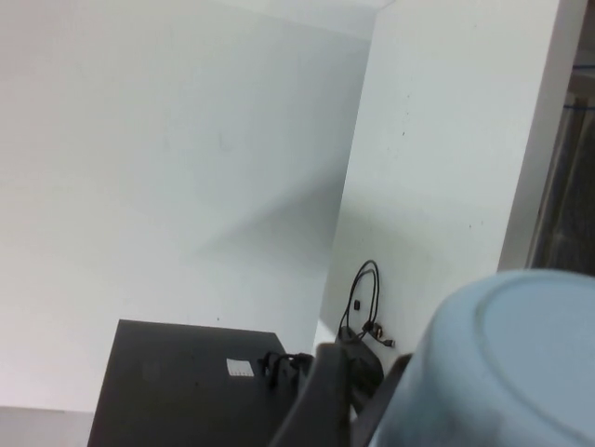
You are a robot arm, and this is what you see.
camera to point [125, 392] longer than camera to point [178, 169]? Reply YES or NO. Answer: NO.
